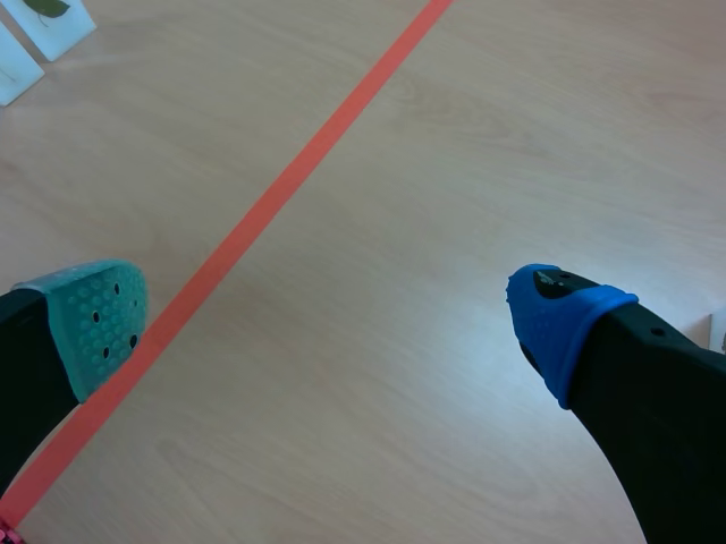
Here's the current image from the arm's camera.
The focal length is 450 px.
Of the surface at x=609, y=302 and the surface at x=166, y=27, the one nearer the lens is the surface at x=609, y=302.
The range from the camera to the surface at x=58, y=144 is 39 centimetres.
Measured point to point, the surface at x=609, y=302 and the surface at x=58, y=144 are 46 centimetres apart.
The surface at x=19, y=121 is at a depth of 40 centimetres.
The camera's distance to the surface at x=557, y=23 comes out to 42 centimetres.
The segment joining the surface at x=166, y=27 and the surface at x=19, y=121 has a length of 17 centimetres.
